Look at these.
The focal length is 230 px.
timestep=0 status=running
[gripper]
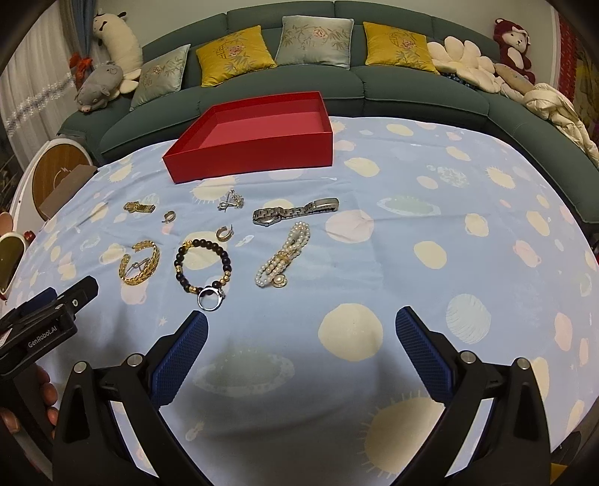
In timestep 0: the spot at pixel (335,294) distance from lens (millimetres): 175
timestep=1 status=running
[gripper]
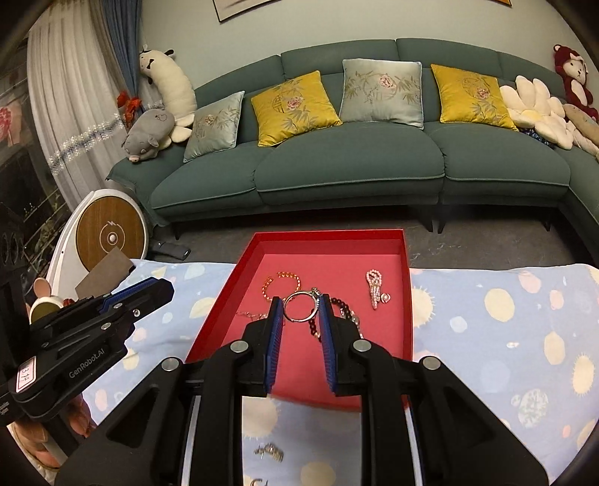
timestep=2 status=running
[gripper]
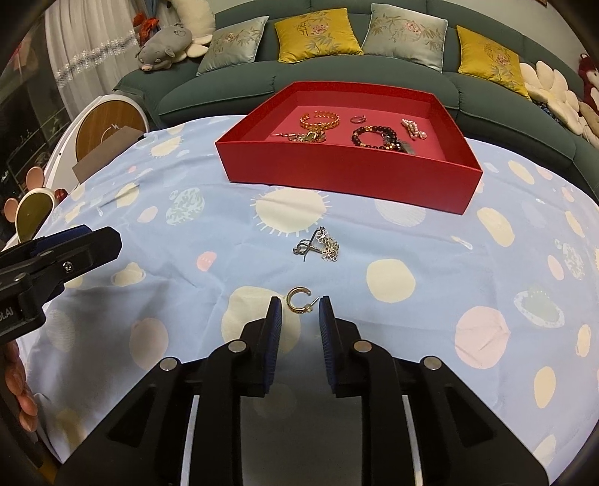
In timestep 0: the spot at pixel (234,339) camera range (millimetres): 157
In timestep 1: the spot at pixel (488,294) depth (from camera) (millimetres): 227
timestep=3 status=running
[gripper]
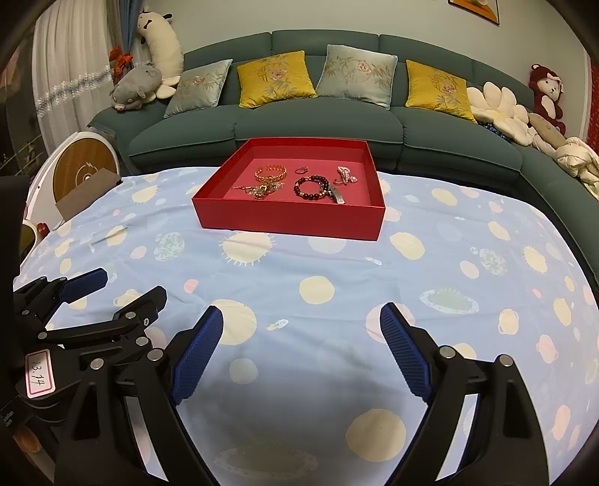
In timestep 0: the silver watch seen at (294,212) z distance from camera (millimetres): 236
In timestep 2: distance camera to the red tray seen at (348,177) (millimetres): 184
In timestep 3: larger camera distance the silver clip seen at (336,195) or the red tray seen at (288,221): silver clip
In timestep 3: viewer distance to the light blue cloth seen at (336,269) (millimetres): 240
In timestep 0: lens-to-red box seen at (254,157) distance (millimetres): 278
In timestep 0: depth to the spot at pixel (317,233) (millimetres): 215
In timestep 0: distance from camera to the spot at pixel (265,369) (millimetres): 141
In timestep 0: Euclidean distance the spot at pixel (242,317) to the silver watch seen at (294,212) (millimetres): 119
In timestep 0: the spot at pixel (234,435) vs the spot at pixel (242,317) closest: spot at pixel (234,435)
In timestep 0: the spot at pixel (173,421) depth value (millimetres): 112
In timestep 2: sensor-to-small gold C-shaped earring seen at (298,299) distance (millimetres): 143
